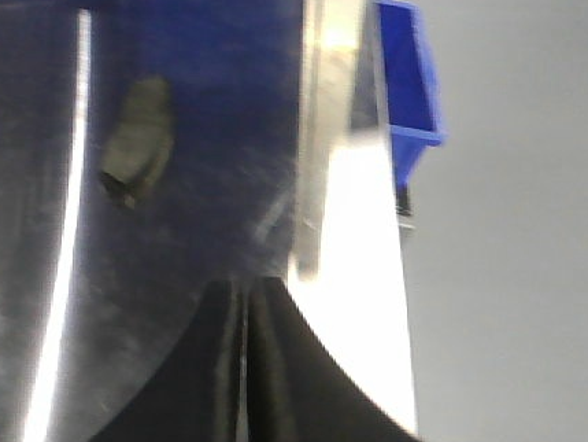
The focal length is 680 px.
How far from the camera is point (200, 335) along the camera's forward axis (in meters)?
0.097

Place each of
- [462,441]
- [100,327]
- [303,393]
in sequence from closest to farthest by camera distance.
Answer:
[303,393], [100,327], [462,441]

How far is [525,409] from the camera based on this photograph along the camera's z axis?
3.999 feet

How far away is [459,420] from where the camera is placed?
1.203 m

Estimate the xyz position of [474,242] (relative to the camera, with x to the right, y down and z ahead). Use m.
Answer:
(0.362, 0.040, 1.418)

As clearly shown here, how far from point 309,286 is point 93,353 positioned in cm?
12.3

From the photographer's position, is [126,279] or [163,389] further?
[126,279]

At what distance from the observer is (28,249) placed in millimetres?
392

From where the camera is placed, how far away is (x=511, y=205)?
4.876ft

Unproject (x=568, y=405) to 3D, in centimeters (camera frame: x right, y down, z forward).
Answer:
(45.8, 30.7, 122.8)

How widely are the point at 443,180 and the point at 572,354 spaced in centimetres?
42.9

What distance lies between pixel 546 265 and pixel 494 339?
0.214m

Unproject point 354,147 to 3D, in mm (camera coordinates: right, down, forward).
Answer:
(41, -50, 465)

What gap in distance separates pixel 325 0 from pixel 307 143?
6.81 inches

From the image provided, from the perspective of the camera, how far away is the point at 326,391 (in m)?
0.084

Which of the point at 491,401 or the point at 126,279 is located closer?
the point at 126,279

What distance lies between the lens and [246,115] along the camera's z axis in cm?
47.7

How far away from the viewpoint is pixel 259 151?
0.457 m

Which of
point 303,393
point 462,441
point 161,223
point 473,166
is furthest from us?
point 473,166

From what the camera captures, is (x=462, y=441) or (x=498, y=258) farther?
(x=498, y=258)

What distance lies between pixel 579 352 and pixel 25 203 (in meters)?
1.128

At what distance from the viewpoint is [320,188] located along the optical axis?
0.440 metres

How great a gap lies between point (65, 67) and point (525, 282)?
1.091 m
